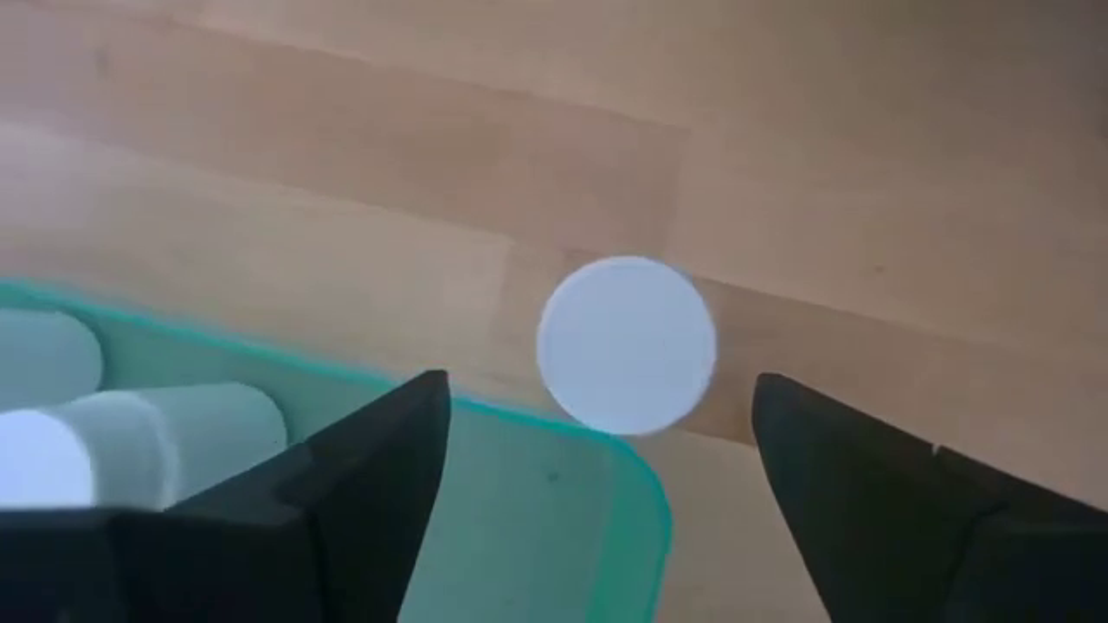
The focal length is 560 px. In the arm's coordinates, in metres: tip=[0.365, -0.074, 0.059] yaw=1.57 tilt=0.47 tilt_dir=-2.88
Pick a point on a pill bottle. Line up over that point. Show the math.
Pill bottle: pixel (627, 346)
Going straight down, the gripper lands at: (606, 404)
Offset right in the picture ≈ 0.004 m
Offset up in the picture ≈ 0.011 m
Picture right, in the arm's axes = (cos(yaw), sin(yaw)) = (cos(1.57), sin(1.57)) = (0.001, 1.000)
Picture up, in the arm's axes = (-sin(yaw), cos(yaw)) = (-1.000, 0.001)
Move = offset right * picture right + offset up * picture up = 0.004 * (0.001, 1.000) + 0.011 * (-1.000, 0.001) = (-0.011, 0.004) m
Goal = tip + move = (0.365, -0.074) + (-0.011, 0.004) = (0.354, -0.070) m
Length of the move = sqrt((-0.011)^2 + 0.004^2) = 0.012 m
Lined up before moving (within 0.02 m)? 0.012 < 0.02, so yes
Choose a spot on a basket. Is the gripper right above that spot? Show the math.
Basket: pixel (641, 502)
Going straight down, the gripper lands at: (606, 404)
Offset right in the picture ≈ 0.008 m
Offset up in the picture ≈ -0.035 m
Picture right, in the arm's axes = (cos(yaw), sin(yaw)) = (cos(1.57), sin(1.57)) = (0.001, 1.000)
Picture up, in the arm's axes = (-sin(yaw), cos(yaw)) = (-1.000, 0.001)
Move = offset right * picture right + offset up * picture up = 0.008 * (0.001, 1.000) + (-0.035) * (-1.000, 0.001) = (0.035, 0.008) m
Goal = tip + move = (0.365, -0.074) + (0.035, 0.008) = (0.400, -0.066) m
Length of the move = sqrt(0.035^2 + 0.008^2) = 0.036 m
Lined up (within 0.02 m)? 0.036 >= 0.02, so no
